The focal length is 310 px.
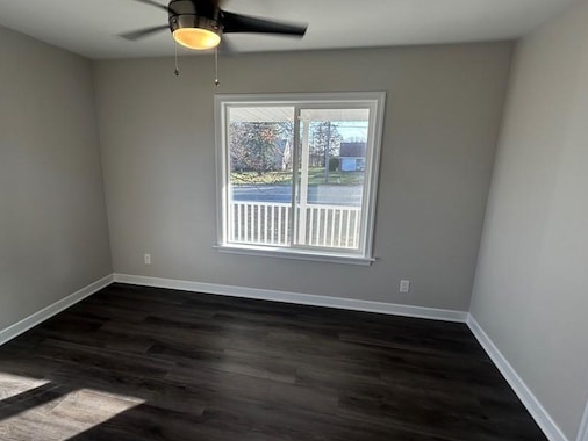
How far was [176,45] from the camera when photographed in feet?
8.37

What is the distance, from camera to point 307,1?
71.9 inches

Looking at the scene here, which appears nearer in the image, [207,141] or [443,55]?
[443,55]

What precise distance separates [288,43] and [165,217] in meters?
2.09

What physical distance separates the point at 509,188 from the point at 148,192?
129 inches

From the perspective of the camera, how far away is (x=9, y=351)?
2.23 meters

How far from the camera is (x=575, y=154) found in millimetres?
1761

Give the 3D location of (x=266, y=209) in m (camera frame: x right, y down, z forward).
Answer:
(-0.30, -0.12, 3.22)

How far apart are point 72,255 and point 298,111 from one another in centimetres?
264

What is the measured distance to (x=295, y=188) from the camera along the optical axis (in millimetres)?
3029

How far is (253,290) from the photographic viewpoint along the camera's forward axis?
10.8 ft

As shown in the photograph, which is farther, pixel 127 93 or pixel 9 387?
pixel 127 93

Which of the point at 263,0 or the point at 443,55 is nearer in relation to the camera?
the point at 263,0

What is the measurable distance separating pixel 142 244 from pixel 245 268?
4.05 feet

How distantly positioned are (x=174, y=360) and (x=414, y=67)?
299cm

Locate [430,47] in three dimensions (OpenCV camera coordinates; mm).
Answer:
(1086, -1397, 2538)

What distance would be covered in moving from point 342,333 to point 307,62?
2404 millimetres

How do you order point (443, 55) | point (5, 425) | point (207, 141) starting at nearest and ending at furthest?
point (5, 425)
point (443, 55)
point (207, 141)

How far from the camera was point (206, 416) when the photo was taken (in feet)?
5.89

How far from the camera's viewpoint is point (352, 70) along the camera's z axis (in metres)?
2.66

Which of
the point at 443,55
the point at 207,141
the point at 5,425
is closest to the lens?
the point at 5,425

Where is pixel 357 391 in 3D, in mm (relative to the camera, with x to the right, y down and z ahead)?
(412, 1135, 2072)

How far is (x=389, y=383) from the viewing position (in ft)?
7.09
